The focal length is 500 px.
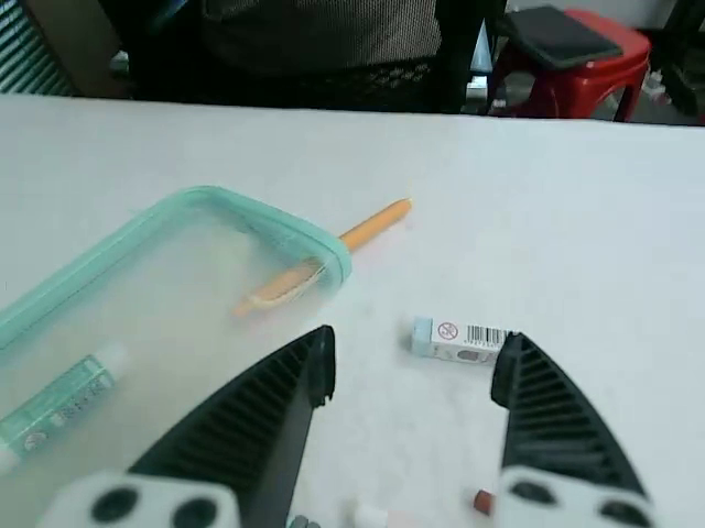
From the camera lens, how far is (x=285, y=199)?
1.259 feet

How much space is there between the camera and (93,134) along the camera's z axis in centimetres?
41.6

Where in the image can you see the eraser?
[462, 340]

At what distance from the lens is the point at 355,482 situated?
0.263 meters

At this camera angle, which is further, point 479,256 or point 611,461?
point 479,256

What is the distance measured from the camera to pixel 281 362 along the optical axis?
11.5 centimetres

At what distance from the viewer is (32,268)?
0.320 metres

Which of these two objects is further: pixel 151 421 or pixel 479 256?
pixel 479 256

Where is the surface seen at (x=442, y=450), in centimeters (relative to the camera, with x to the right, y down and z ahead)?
(4.4, 10.3, 27.5)

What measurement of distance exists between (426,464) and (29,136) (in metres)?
0.401

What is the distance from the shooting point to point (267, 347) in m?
0.301

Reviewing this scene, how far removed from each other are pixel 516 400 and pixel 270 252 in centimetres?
26.8

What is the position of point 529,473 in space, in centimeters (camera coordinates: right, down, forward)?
(2.7, 3.4, 8.2)

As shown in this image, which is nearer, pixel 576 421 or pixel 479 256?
pixel 576 421

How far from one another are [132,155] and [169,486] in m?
0.381

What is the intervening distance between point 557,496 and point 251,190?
34.3cm

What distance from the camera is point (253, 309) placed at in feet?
1.043

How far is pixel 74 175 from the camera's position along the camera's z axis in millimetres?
381
